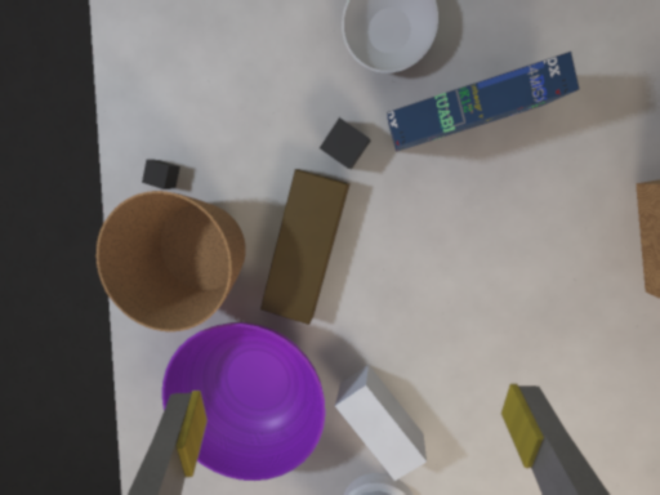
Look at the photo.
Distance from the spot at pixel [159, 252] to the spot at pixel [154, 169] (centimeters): 10
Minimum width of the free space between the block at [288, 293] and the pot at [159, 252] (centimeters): 3
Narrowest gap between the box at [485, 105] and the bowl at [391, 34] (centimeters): 4
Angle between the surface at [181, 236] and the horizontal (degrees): 0
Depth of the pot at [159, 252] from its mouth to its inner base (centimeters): 9
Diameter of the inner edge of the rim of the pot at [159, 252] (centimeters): 13
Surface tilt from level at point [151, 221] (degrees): 78
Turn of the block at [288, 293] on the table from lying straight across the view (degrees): 75
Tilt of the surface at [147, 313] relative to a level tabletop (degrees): 81
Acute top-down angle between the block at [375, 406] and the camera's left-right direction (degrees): 51
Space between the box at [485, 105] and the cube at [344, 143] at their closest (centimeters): 2
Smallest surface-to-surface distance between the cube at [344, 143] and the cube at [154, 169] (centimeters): 16
